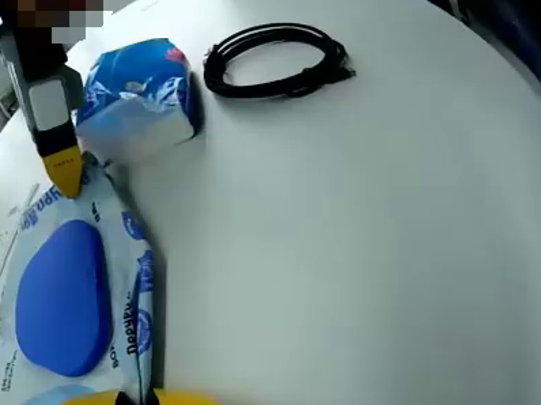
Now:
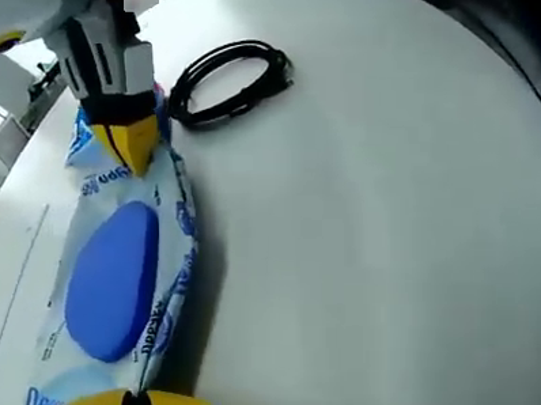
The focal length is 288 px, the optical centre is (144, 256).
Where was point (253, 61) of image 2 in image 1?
[300, 46]
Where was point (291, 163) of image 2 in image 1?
[373, 162]
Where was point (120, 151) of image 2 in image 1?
moved
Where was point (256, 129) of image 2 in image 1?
[321, 117]
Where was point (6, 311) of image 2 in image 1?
out of view
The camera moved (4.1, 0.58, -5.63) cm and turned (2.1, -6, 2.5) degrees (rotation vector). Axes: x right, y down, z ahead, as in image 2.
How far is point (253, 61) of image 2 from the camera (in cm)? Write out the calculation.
In image 1: (300, 46)
Lens distortion: too large to triangulate
Estimated depth ≈ 23.8 cm
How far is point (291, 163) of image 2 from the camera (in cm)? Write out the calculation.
In image 1: (373, 162)
Lens distortion: too large to triangulate
Estimated depth ≈ 15.8 cm
